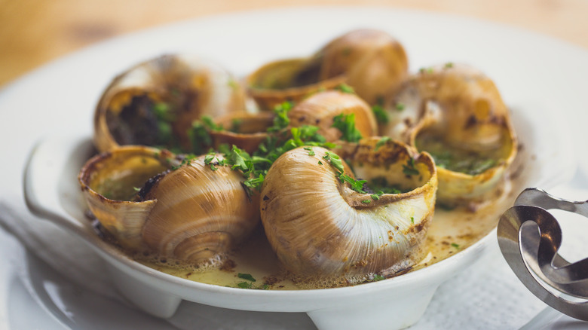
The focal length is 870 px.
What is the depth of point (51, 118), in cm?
26.5
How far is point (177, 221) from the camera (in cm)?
18.2
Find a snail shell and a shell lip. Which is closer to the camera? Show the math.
Snail shell: at (169, 203), depth: about 18.2 cm
Shell lip: at (486, 172), depth: about 20.3 cm
Depths: 18.2 < 20.3
Answer: snail shell
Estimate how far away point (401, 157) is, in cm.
19.3
